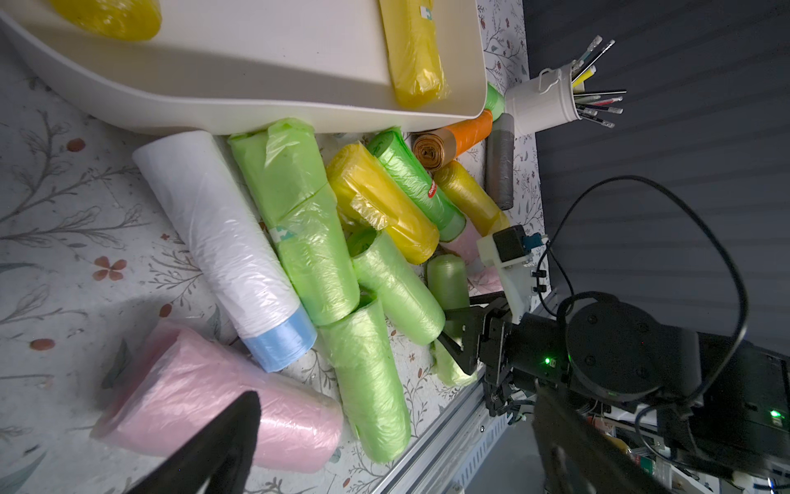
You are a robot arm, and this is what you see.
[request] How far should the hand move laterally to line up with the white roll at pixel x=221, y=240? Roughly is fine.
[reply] Best guess: 4 in to the left.
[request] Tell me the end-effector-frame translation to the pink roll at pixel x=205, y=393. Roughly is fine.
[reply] Shift 4 in to the left, 2 in down and 2 in forward.
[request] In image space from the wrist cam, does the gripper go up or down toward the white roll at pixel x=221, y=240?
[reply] Up from the camera's view.
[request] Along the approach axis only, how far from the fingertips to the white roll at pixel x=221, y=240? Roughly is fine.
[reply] 3 in ahead.
